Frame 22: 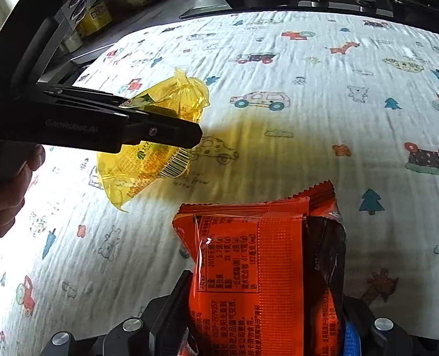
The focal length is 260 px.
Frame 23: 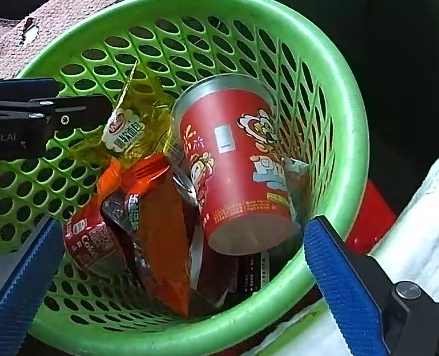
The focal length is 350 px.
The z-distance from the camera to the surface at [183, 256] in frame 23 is 8.3 inches.
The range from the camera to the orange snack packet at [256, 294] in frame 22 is 3.1 inches.
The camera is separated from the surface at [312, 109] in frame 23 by 9.3 inches.
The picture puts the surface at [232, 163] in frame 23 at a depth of 8.9 inches.
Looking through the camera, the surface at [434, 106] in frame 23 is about 27.0 inches away.
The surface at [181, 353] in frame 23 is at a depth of 5.7 inches.
